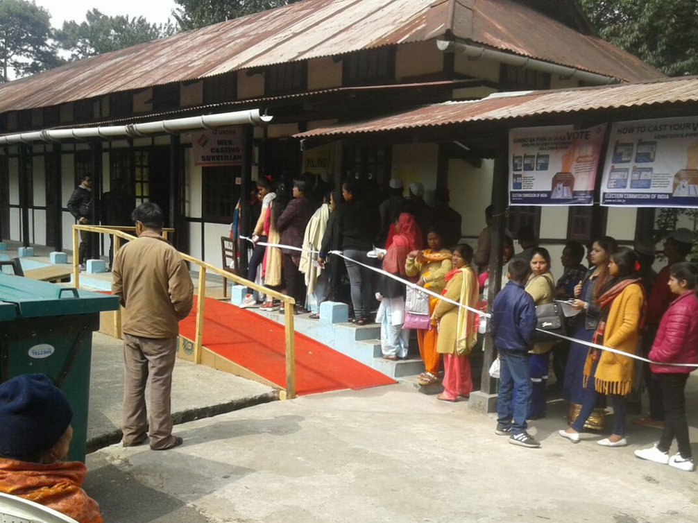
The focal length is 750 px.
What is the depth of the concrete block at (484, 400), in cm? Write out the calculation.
Endpoints: (468, 402), (496, 402)
True size ≈ 27.2 cm
Size in the image = 496 − 468 = 28 px
Depth = focal length × true size / size in the image = 750 × 27.2 / 28 = 728.6 cm
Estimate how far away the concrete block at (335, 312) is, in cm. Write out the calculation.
Endpoints: (318, 313), (349, 312)
True size ≈ 35.8 cm
Size in the image = √((349 − 318)² + (313 − 312)²) = 31 px
Depth = focal length × true size / size in the image = 750 × 35.8 / 31 = 866.1 cm
